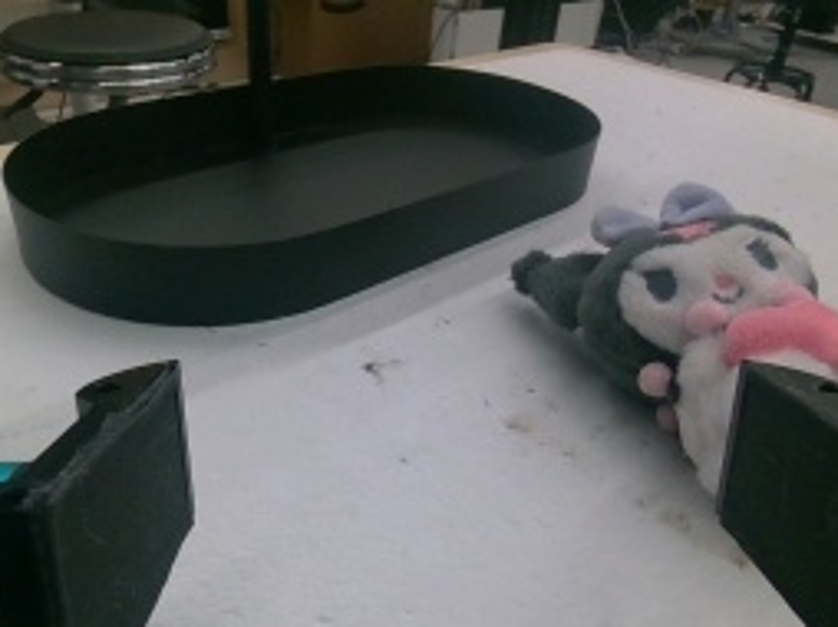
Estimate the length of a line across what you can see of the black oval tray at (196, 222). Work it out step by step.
True size ≈ 24.7 cm
Opposite edges: (20, 239), (590, 151)
Apparent size = √((590 − 20)² + (239 − 151)²) = 577 px
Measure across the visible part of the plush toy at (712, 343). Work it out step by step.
True size ≈ 6.0 cm
Opposite edges: (651, 401), (806, 257)
Apparent size = √((806 − 651)² + (401 − 257)²) = 212 px
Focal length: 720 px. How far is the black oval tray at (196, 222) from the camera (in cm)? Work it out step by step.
Distance from the camera = focal length × true size ÷ apparent size = 720 × 24.7 ÷ 577 = 30.8 cm
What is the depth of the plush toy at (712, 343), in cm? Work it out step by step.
Distance from the camera = focal length × true size ÷ apparent size = 720 × 6.0 ÷ 212 = 20.4 cm
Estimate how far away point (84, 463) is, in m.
0.07
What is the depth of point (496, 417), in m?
0.22
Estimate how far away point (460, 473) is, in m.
0.20
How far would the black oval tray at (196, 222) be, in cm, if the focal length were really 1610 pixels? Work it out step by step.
Distance from the camera = focal length × true size ÷ apparent size = 1610 × 24.7 ÷ 577 = 68.9 cm
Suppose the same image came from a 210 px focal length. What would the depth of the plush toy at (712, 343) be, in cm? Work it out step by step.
Distance from the camera = focal length × true size ÷ apparent size = 210 × 6.0 ÷ 212 = 5.9 cm
